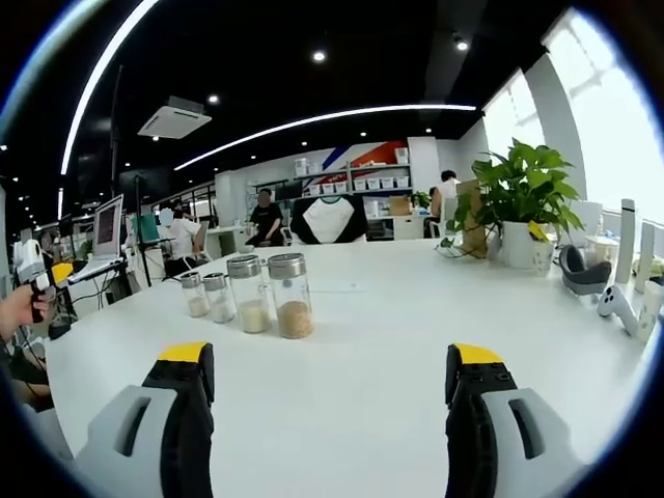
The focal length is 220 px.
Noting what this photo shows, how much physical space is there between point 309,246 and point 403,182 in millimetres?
4224

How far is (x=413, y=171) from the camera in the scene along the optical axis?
4.571 m

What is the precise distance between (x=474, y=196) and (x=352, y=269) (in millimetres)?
447

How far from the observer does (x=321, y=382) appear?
213 mm

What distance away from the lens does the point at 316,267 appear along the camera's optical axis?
2.323 feet

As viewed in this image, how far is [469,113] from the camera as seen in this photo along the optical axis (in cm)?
308.5

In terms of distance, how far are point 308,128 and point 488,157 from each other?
151.66 inches

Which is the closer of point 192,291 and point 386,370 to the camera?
point 386,370

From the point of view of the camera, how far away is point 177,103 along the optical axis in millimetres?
1850

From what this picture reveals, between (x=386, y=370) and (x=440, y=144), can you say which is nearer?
(x=386, y=370)

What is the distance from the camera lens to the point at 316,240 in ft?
4.281

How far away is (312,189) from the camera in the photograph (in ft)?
17.596

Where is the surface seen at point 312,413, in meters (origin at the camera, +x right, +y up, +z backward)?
(-0.017, -0.160, -0.167)

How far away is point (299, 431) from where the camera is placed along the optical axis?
14.4 cm

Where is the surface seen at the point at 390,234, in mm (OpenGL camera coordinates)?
(1141, 247, -4001)

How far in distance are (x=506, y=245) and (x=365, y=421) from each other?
0.575 m

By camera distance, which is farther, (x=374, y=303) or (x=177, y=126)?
(x=177, y=126)

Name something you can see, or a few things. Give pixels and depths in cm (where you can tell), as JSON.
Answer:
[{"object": "potted plant", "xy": [524, 202]}, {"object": "white table", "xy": [394, 342], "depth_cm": 27.2}]
